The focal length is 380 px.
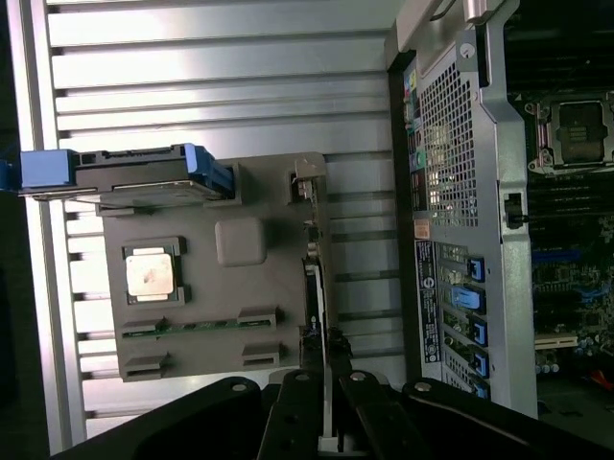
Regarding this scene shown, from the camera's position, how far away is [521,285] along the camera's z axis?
210 millimetres

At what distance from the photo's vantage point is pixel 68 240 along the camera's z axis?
36.8cm

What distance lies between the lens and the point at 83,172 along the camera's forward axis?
0.702 ft

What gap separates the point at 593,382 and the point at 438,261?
6.89 inches

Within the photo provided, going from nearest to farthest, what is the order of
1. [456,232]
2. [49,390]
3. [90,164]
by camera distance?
[90,164], [456,232], [49,390]

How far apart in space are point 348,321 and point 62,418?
30.2cm

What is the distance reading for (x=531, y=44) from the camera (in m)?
0.352

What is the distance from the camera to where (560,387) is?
0.350m

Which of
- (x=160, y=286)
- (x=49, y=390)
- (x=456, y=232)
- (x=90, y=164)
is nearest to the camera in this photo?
(x=90, y=164)

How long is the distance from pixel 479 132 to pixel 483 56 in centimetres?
4.6

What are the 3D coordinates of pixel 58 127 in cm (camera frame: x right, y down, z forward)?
(-24.2, -10.4, 36.4)

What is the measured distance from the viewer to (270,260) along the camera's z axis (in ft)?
1.207

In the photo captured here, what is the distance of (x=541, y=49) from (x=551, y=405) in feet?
1.068

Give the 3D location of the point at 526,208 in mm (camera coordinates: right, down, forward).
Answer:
(123, -14, 209)

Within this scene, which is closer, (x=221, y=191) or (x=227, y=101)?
(x=221, y=191)

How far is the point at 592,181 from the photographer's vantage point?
359mm

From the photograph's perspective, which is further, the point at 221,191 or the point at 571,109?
the point at 571,109

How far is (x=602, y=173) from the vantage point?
1.181 feet

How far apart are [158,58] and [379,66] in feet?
0.706

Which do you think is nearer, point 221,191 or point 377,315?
point 221,191

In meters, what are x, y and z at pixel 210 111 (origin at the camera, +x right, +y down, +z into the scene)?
(-0.093, -0.120, 0.367)

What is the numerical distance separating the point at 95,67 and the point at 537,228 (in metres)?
0.456

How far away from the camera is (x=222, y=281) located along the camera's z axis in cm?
36.5
